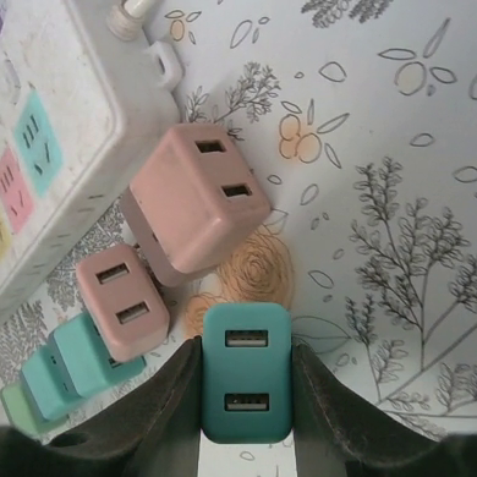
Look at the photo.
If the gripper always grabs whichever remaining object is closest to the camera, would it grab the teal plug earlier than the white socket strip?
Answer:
yes
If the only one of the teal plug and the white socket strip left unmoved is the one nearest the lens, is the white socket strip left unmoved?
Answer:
no
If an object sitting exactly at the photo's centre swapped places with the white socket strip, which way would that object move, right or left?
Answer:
left
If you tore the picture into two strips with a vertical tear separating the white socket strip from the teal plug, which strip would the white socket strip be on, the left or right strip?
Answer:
left
